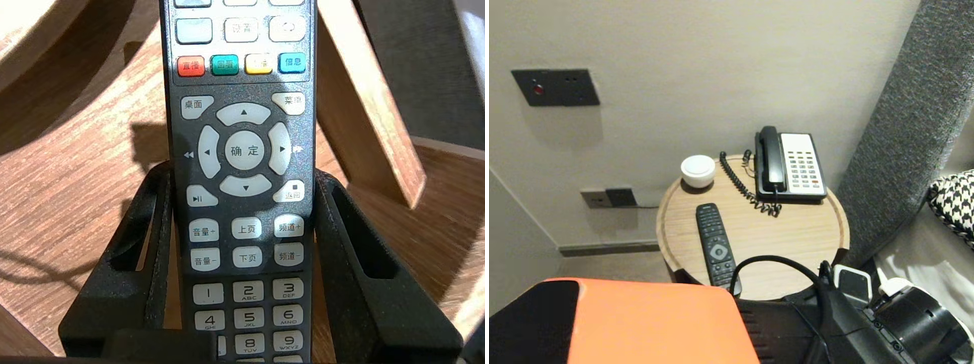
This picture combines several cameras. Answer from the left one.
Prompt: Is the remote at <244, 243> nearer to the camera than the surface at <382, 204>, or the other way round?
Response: the remote at <244, 243>

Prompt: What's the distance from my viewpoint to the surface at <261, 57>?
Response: about 8.5 cm

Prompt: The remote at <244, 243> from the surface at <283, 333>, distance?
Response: about 3.2 cm

